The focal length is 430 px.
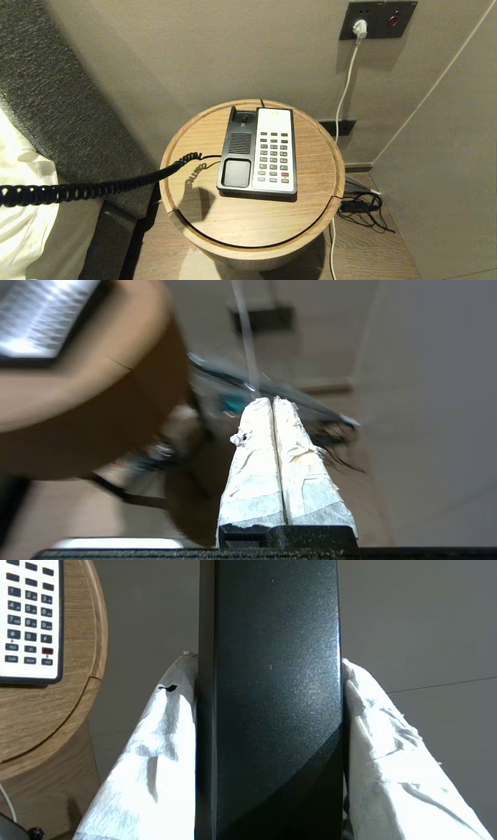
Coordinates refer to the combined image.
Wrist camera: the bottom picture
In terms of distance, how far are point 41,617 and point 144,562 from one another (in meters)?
0.67

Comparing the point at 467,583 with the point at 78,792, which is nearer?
the point at 467,583

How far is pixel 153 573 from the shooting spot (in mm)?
1074

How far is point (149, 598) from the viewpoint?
1.09 metres

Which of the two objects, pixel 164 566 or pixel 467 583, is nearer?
pixel 467 583

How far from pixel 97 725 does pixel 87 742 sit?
69mm

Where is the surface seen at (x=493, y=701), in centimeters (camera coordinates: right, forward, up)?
(43.9, 77.2, -0.3)

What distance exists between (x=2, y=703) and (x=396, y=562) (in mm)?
723

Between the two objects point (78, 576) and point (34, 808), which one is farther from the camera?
point (34, 808)

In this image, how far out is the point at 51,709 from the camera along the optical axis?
1.747ft

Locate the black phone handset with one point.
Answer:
(272, 647)

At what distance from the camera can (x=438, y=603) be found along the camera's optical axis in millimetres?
796

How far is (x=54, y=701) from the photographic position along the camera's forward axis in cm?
53.9

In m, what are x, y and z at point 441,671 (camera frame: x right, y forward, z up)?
(0.362, 0.806, 0.052)

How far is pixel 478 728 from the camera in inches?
30.95

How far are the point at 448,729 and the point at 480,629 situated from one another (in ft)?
0.63

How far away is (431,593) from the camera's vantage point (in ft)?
2.62

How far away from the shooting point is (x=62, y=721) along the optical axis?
21.35 inches
